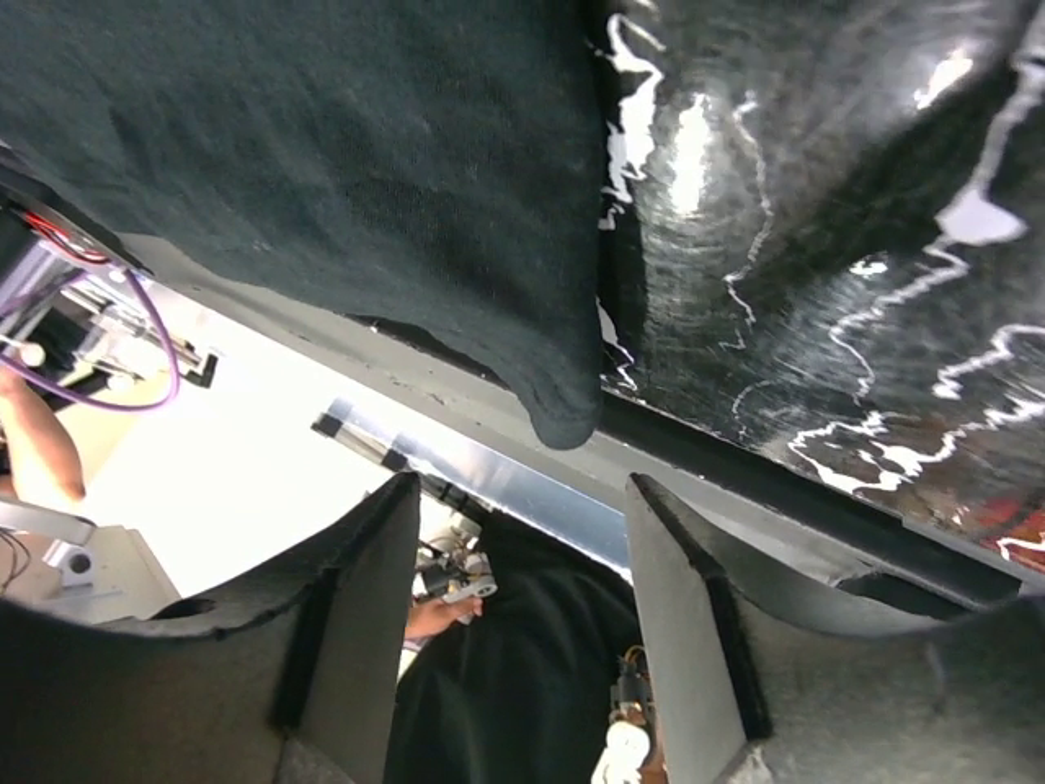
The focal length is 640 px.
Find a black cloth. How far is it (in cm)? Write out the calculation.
Location: (502, 701)
Edges: (428, 645), (609, 706)
Apparent size = sqrt((609 - 428)^2 + (706 - 645)^2) = 191 px
True size ≈ 27.1 cm
Depth = focal length * true size / apparent size = 640 * 27.1 / 191 = 90.8 cm
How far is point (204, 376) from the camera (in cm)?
170.8
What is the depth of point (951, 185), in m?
0.064
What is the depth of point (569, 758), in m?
0.855
